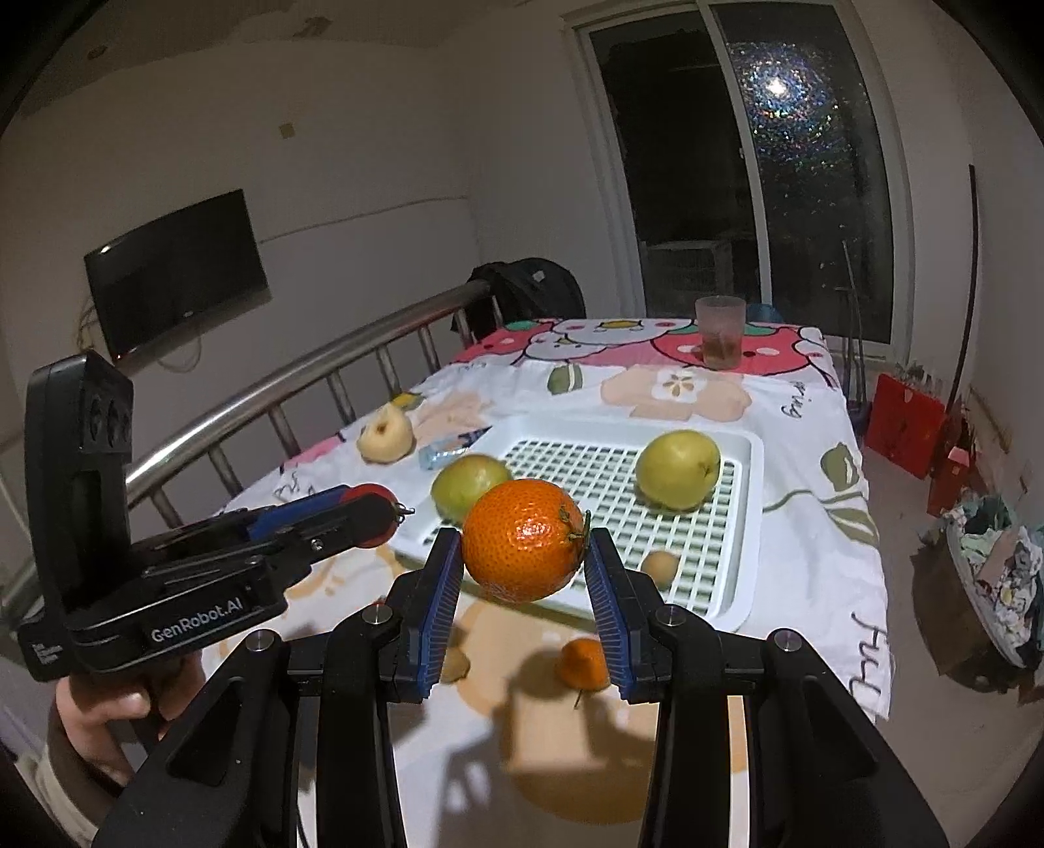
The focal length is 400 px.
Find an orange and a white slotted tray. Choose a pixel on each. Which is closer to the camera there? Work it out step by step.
Orange: at (523, 531), depth ≈ 10.7 cm
White slotted tray: at (581, 454), depth ≈ 44.8 cm
Comparison: 10.7 < 44.8
Closer to the camera: orange
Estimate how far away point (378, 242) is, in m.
1.840
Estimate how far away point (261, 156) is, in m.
1.209
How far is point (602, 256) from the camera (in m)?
1.992
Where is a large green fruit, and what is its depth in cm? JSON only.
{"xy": [676, 472], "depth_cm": 30.6}
